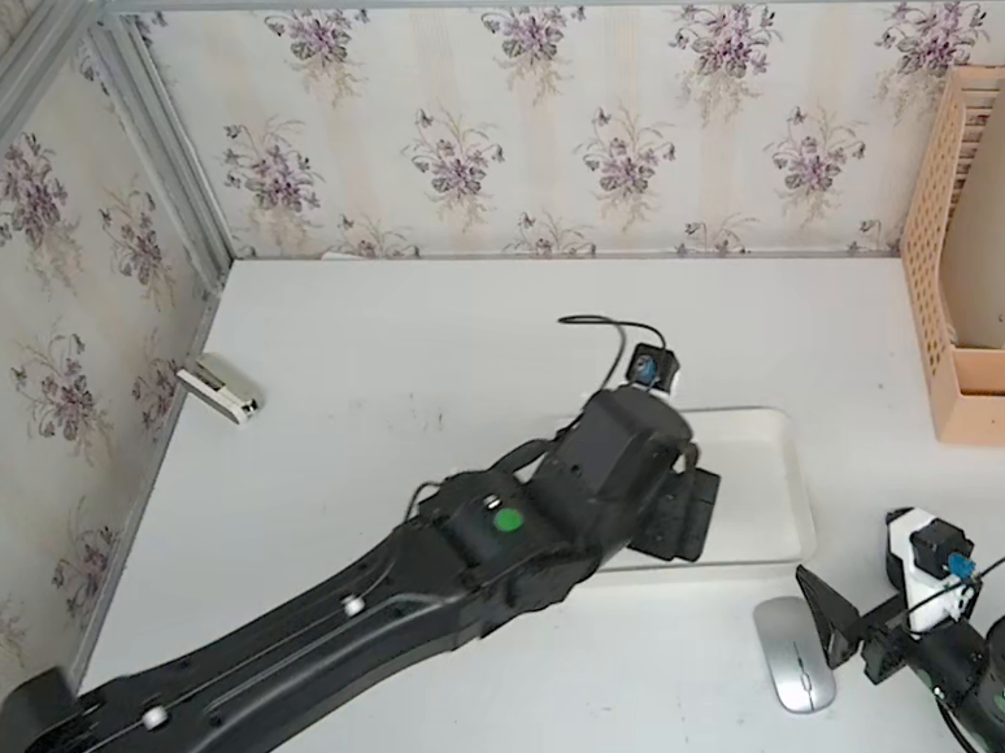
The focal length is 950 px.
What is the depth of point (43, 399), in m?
0.913
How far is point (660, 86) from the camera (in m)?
1.096
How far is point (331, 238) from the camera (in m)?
1.243
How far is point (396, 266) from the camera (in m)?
1.241
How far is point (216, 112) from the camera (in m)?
1.110
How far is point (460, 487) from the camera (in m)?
0.542
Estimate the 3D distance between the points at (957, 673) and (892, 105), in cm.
67.8
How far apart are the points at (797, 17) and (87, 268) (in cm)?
80.1
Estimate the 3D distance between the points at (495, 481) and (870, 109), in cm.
75.3
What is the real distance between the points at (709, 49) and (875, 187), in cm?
29.4
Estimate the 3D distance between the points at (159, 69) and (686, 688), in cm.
86.5
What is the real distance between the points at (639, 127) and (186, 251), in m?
0.592
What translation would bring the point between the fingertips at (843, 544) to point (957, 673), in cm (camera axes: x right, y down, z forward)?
6.1, 7.1, -10.4
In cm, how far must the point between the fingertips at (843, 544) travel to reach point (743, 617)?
17.7
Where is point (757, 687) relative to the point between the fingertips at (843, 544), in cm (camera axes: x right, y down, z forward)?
-6.2, 14.9, 8.4
